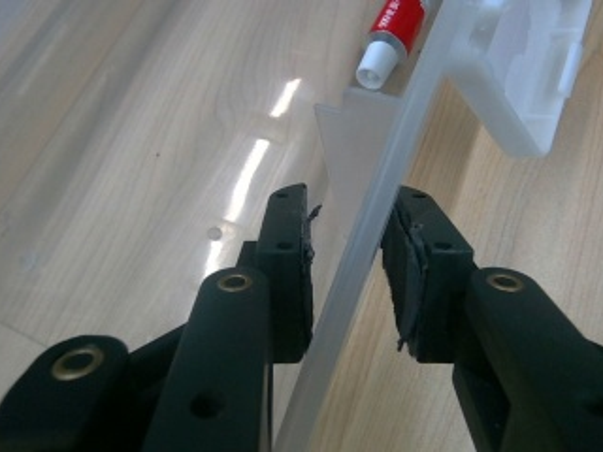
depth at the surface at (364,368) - 156 mm
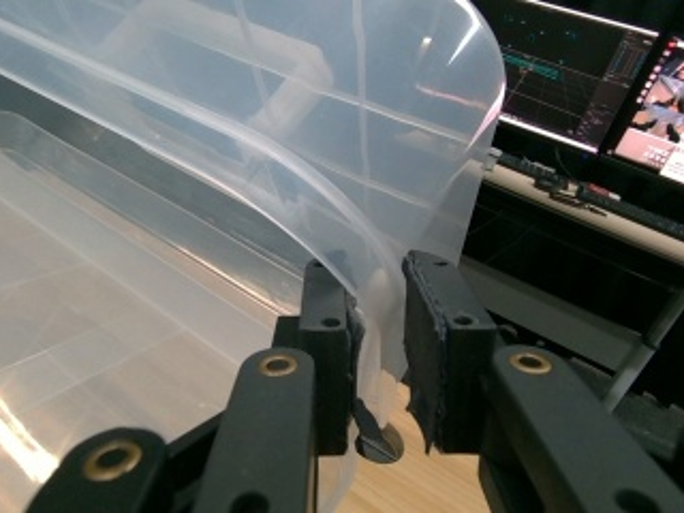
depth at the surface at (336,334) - 80 mm
